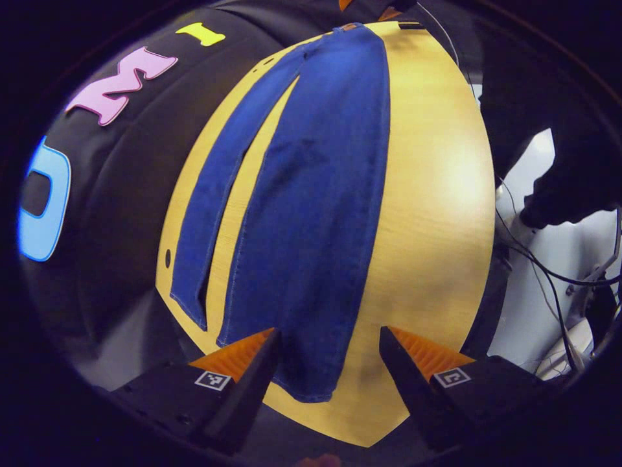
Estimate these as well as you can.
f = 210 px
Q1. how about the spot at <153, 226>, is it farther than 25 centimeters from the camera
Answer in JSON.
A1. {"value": true}

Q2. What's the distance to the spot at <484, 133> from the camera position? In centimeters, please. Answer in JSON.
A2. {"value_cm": 12.5}

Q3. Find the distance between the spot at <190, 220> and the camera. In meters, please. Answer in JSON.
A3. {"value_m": 0.388}

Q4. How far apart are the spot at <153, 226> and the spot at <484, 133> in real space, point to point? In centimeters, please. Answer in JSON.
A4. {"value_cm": 77.1}

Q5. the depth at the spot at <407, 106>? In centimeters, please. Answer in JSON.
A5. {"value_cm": 17.8}

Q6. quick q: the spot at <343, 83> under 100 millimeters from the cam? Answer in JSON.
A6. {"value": false}

